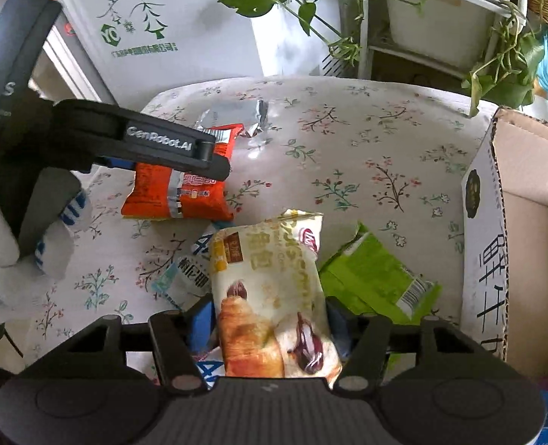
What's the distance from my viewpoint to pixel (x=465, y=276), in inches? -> 6.5 inches
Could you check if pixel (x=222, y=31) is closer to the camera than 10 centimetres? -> no
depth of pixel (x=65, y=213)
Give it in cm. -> 12.9 centimetres
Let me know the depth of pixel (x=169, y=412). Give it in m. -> 0.043 metres
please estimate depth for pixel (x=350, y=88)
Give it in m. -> 0.313 metres
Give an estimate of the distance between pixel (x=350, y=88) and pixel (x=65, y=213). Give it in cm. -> 32.4 centimetres
